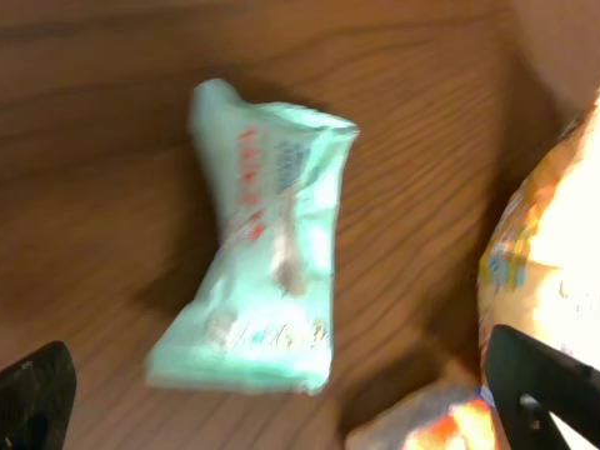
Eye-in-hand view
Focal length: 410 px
From the camera's viewpoint, the farther of the yellow bag located at column 585, row 238 and the pale green sachet located at column 263, row 238 is the yellow bag.
The distance from the yellow bag located at column 585, row 238 to the pale green sachet located at column 263, row 238 is 207 mm.
Between the tabletop located at column 23, row 149 and point column 176, row 151, the nearer to the camera turns out to be the tabletop located at column 23, row 149.
The segment joining the tabletop located at column 23, row 149 and point column 176, row 151 has a length of 59 mm.
The camera is separated from point column 136, row 76 by 169 mm.
